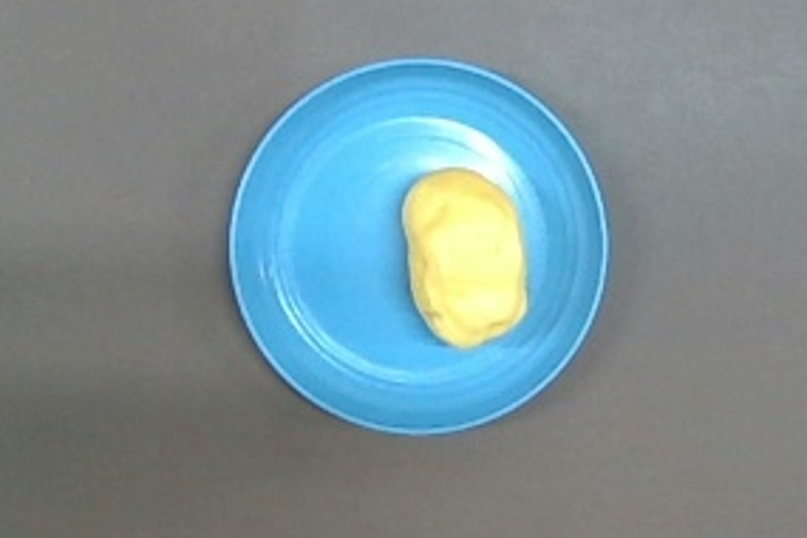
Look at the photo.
The light-blue plate near (335,321) vs the yellow potato: which is smaller in real life? The yellow potato
Which direction, right or left, would a robot push the yellow potato to get it to the light-blue plate near (335,321)? Left
